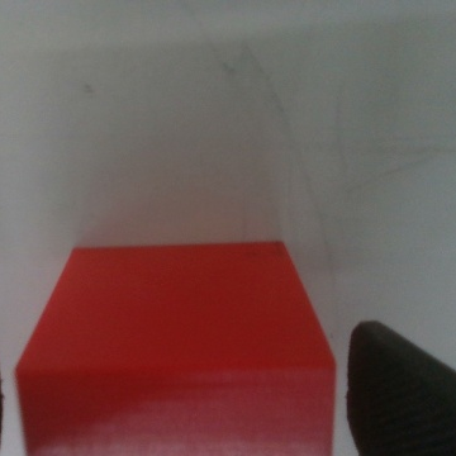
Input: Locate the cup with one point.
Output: Not in this picture
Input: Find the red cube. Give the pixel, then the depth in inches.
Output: (180, 336), 4.3 in
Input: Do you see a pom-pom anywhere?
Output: No
